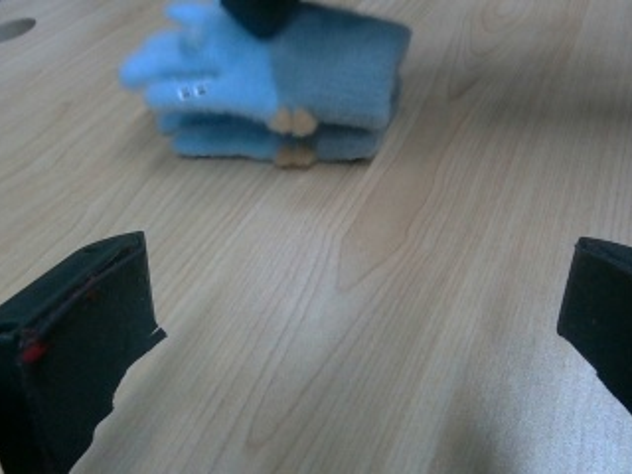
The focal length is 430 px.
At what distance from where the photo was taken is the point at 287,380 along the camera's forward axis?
0.135 metres

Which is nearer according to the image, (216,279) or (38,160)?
(216,279)

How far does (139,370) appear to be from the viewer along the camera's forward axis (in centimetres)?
14.4

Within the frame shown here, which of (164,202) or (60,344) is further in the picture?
(164,202)

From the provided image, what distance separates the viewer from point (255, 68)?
0.591 feet

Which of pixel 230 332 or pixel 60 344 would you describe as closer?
pixel 60 344

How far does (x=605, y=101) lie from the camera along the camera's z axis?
0.672ft

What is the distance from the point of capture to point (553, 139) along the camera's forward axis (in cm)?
19.2

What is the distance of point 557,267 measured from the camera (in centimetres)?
14.9

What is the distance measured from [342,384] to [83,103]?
244 millimetres

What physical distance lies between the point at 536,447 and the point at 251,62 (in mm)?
170

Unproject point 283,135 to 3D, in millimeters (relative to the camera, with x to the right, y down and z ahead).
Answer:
(-15, -46, 195)

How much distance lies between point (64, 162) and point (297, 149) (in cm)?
13.1

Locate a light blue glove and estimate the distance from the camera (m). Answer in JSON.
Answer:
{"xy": [293, 68], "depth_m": 0.177}

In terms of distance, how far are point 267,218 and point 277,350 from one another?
6.2 centimetres

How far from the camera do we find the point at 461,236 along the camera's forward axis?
0.163m

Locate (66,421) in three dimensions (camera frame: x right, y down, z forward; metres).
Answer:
(-0.038, 0.028, 0.064)

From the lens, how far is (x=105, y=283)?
0.240 ft
